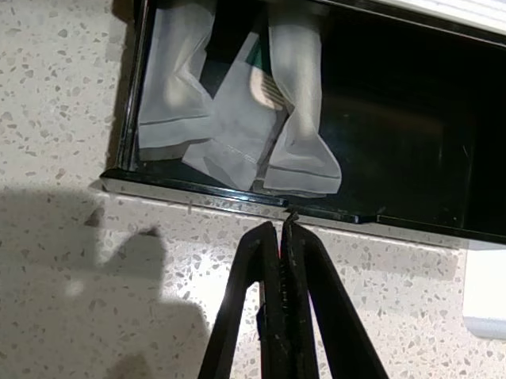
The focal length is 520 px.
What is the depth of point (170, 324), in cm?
28.7
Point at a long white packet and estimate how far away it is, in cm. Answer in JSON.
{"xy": [226, 157], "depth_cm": 28.0}
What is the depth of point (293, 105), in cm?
27.0
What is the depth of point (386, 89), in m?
0.30
